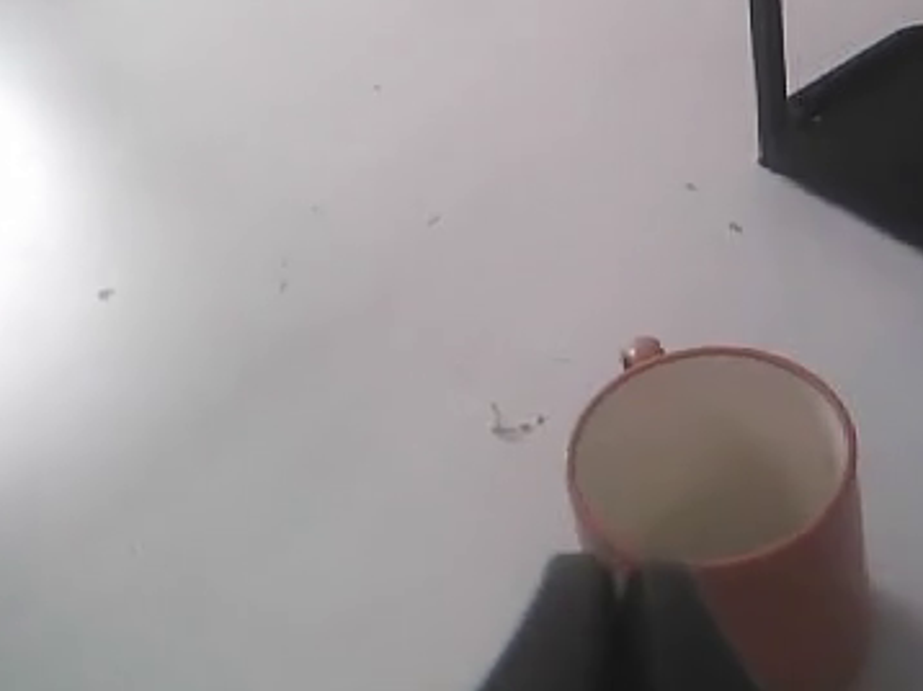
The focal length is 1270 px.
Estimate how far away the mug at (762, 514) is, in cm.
39.1
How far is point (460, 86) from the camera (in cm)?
72.2
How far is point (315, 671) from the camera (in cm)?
43.6
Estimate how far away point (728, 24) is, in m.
0.724
